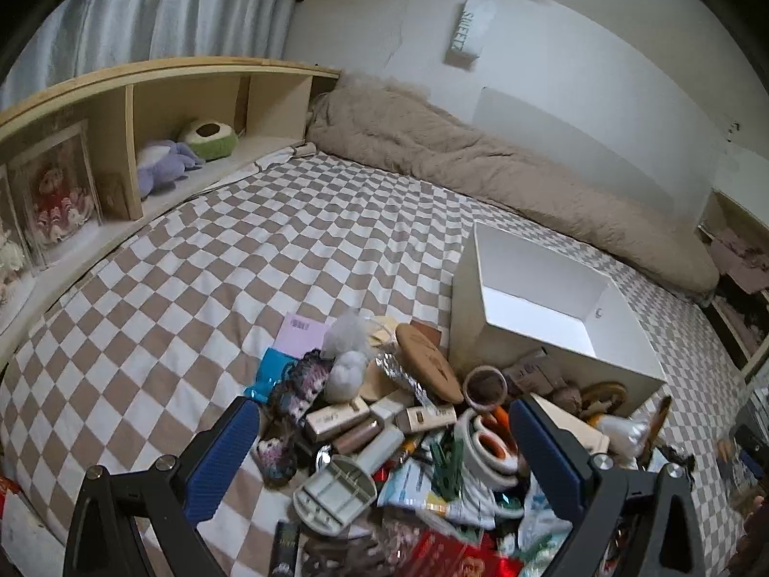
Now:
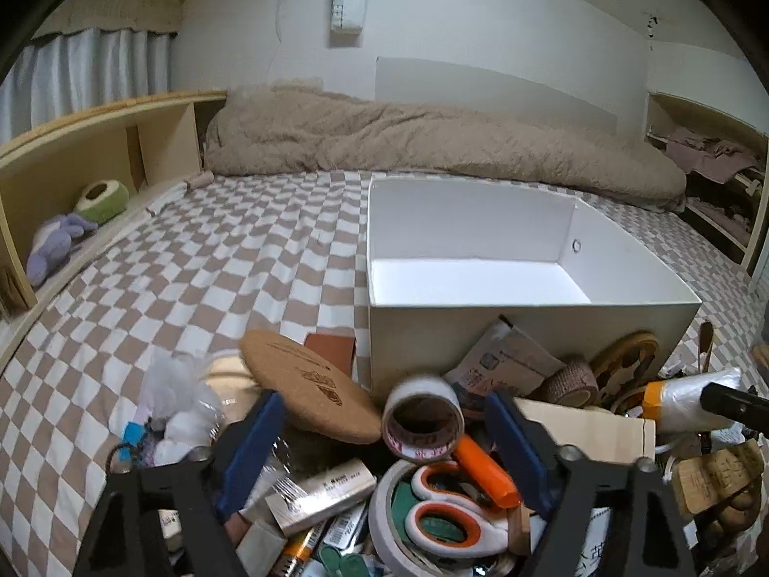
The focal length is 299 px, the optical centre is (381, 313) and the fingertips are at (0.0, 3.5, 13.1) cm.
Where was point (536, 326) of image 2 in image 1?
[559, 358]
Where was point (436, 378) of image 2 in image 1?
[498, 370]
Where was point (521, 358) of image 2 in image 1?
[545, 372]
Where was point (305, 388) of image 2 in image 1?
[430, 367]
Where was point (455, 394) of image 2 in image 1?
[506, 382]
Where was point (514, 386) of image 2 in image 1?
[537, 387]
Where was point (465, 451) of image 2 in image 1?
[500, 413]
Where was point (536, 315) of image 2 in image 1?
[561, 353]
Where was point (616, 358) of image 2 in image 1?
[597, 393]
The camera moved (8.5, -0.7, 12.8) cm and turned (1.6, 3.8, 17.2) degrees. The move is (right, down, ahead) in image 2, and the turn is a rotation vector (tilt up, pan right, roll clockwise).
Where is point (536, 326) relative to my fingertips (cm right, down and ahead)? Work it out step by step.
Same point in image 1: (559, 358)
Lens distortion: too large to triangulate
Depth by eye ≈ 15.1 cm
Right of the camera ≈ 8.7 cm
Down from the camera ≈ 0.7 cm
Offset = (right, down, depth) - fingertips = (8.7, 0.7, 15.1) - (0.0, 3.5, 13.1) = (8.7, -2.8, 2.0) cm
Would closing now pinch that exact spot? no
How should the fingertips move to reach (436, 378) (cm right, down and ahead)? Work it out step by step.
Same point in image 1: (498, 370)
Lens distortion: too large to triangulate
Depth by eye ≈ 16.8 cm
Right of the camera ≈ 3.2 cm
Down from the camera ≈ 3.8 cm
Offset = (right, down, depth) - fingertips = (3.2, 3.8, 16.8) - (0.0, 3.5, 13.1) = (3.2, 0.3, 3.7) cm
Would closing now pinch that exact spot? no
